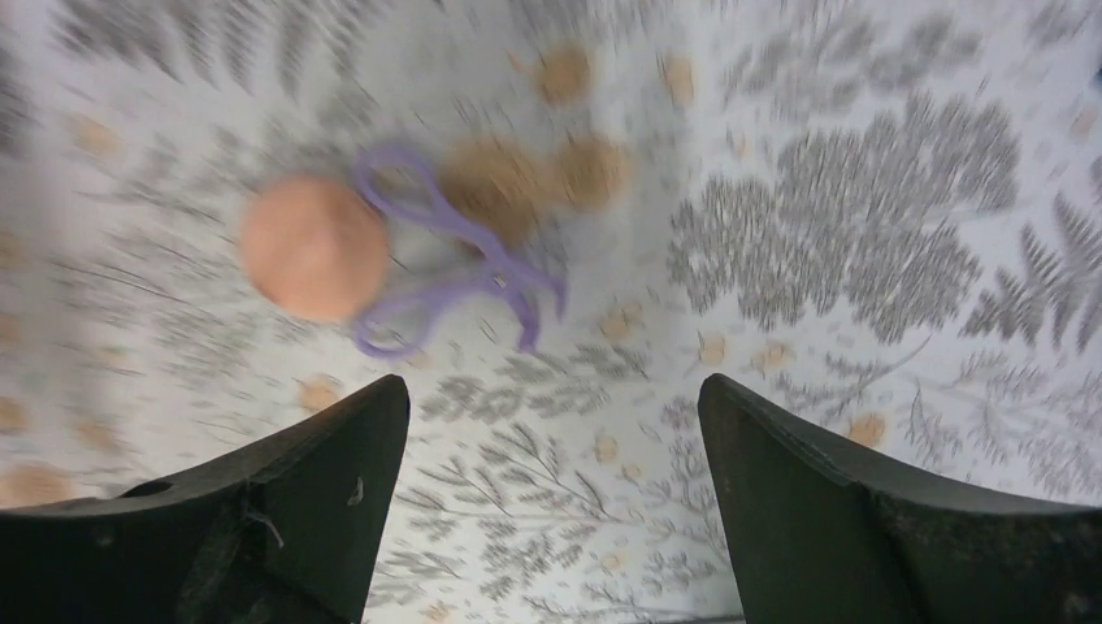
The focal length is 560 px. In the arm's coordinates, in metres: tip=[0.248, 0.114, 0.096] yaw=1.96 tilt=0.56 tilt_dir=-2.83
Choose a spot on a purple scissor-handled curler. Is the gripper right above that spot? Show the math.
Purple scissor-handled curler: at (507, 276)
Going straight down, the gripper lands at: (544, 288)
Error right in the picture ≈ -0.016 m
Error up in the picture ≈ 0.006 m
Picture right, in the arm's axes = (cos(yaw), sin(yaw)) = (cos(1.96), sin(1.96)) = (-0.379, 0.925)
Picture up, in the arm's axes = (-sin(yaw), cos(yaw)) = (-0.925, -0.379)
Move = error right · picture right + error up · picture up = -0.016 · (-0.379, 0.925) + 0.006 · (-0.925, -0.379) = (0.001, -0.017) m
New position = tip + move = (0.248, 0.114) + (0.001, -0.017) = (0.249, 0.097) m
Length of the move = √(0.001² + (-0.017)²) = 0.017 m
Lined up (within 0.02 m)? 0.017 < 0.02, so yes
